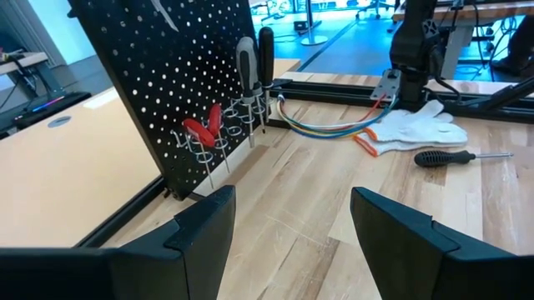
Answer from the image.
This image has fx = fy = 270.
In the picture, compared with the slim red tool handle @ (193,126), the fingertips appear lower.
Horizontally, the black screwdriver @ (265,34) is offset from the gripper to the left.
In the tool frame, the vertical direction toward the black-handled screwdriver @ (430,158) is down.
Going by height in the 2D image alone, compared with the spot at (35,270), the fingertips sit higher.
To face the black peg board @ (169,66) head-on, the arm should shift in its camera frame up.
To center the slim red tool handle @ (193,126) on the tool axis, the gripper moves 13 centimetres left and 5 centimetres down.
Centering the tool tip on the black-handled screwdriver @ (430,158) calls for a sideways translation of 25 centimetres right.
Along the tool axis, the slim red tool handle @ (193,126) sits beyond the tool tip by 30 centimetres.
